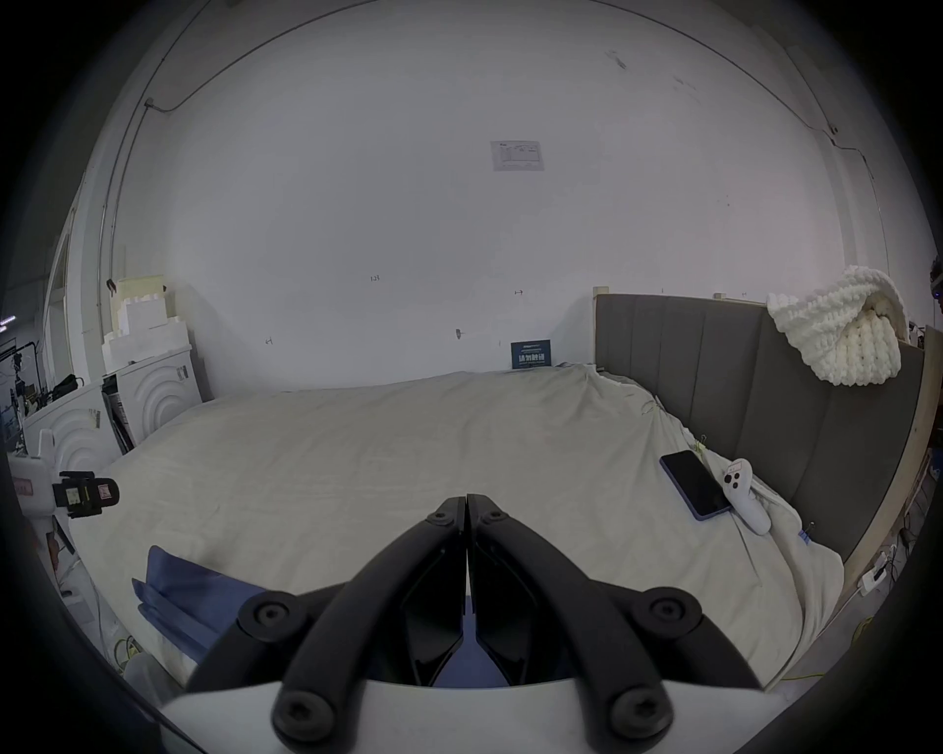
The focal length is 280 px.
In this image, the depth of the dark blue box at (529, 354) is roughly 1.205 m.
